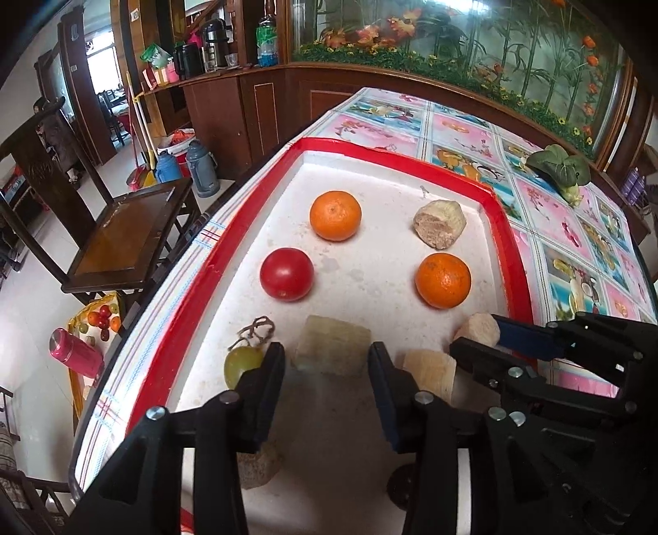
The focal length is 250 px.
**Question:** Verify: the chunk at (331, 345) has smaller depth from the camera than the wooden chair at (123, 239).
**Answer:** yes

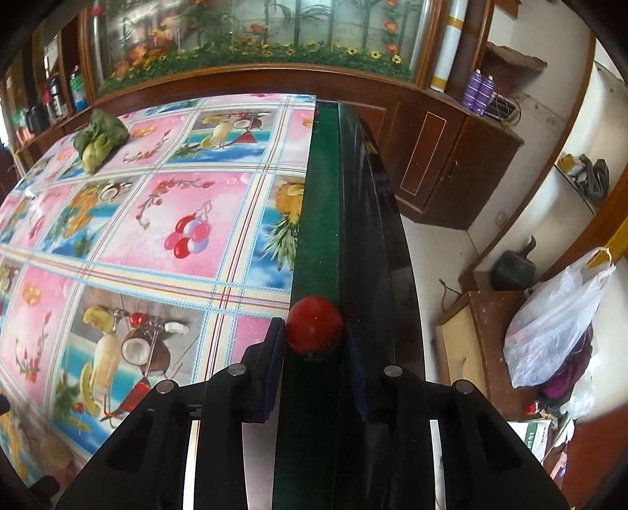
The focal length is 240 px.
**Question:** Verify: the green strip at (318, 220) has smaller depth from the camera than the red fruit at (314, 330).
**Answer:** no

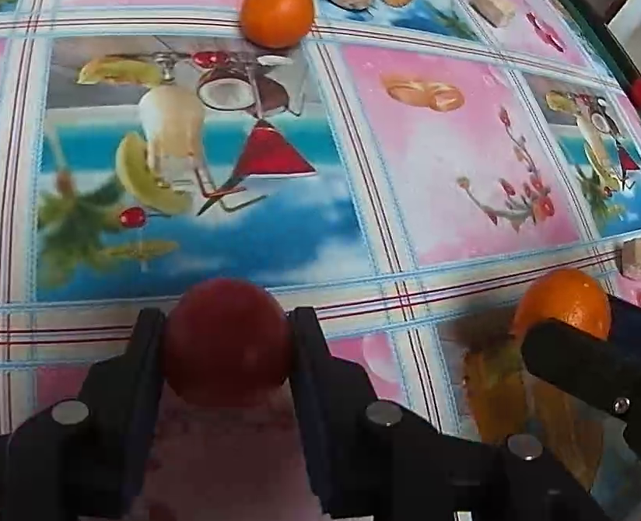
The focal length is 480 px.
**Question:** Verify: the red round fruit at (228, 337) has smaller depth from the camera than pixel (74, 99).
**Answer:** yes

